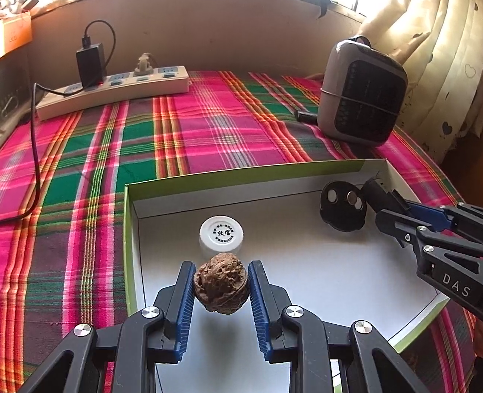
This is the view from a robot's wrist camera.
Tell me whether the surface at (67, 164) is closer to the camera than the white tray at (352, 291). no
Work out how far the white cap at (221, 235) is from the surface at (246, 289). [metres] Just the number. 0.041
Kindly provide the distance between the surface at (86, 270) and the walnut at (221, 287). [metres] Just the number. 0.099
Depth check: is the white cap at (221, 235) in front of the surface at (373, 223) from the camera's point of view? yes
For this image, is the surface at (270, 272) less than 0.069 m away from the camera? no
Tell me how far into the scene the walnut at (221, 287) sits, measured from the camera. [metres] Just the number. 0.096
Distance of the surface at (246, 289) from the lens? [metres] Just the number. 0.103
